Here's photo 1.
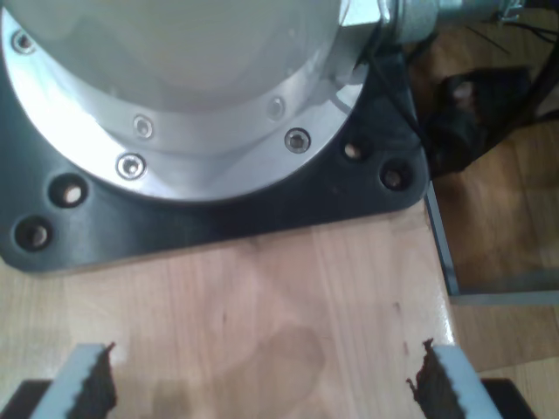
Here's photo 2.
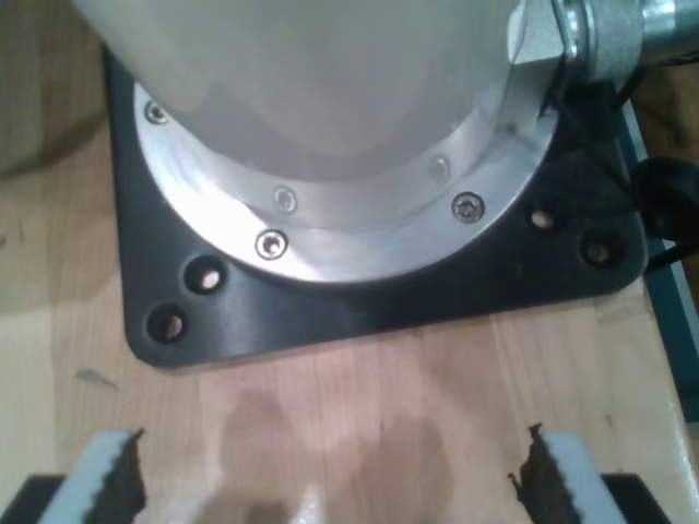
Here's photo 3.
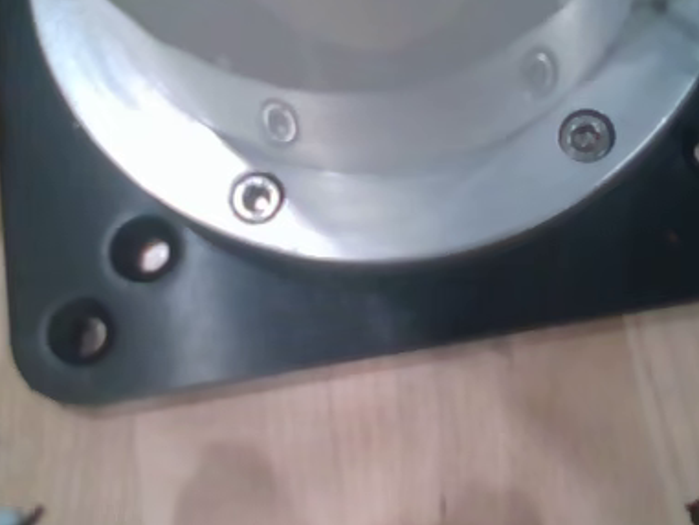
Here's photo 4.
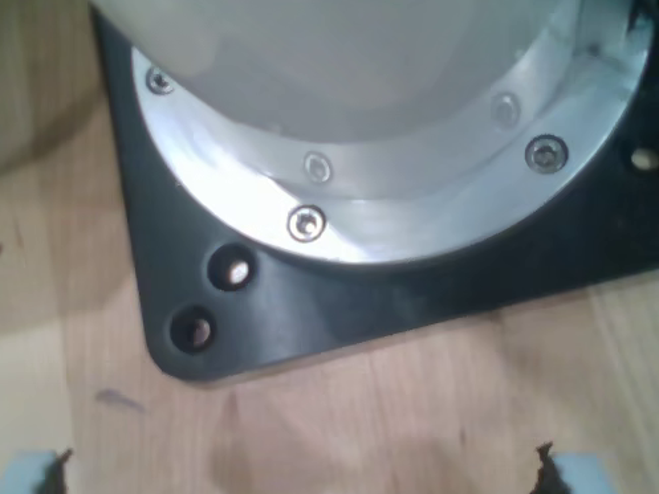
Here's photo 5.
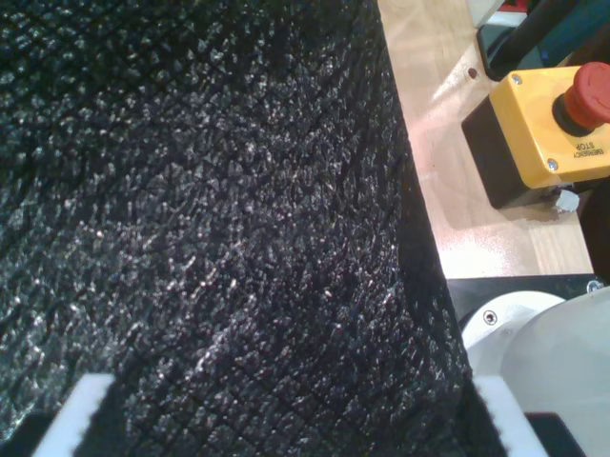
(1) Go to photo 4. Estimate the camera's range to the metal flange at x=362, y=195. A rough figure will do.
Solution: 0.18 m
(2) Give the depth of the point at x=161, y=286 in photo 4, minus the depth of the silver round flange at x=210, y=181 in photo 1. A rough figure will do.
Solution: 0.03 m
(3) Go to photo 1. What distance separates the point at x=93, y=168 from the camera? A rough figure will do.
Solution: 0.17 m
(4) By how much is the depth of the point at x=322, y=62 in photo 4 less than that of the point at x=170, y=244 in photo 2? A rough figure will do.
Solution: 0.07 m
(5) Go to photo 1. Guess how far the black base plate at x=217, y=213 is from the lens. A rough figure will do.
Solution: 0.18 m
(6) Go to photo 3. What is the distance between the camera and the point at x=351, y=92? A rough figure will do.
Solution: 0.16 m
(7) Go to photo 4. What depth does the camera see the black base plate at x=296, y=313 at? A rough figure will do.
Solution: 0.19 m
